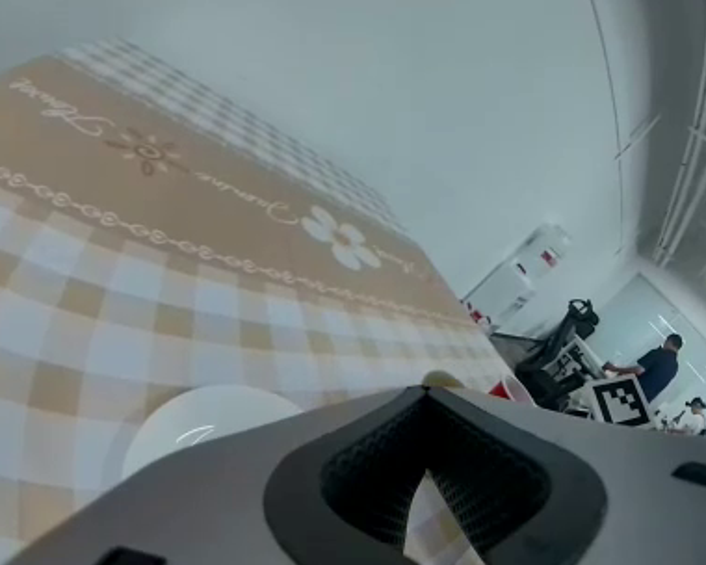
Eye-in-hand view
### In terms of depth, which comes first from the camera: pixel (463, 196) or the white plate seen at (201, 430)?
white plate seen at (201, 430)

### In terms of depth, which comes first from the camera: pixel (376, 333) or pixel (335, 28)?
pixel (376, 333)

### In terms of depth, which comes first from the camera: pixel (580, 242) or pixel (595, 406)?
pixel (595, 406)

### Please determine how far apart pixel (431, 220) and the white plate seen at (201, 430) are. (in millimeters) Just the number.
1350

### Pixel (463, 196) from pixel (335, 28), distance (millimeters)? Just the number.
965

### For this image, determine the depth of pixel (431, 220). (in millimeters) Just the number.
1361

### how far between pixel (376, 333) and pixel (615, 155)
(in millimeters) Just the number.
2416

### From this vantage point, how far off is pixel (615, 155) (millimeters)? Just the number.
1402

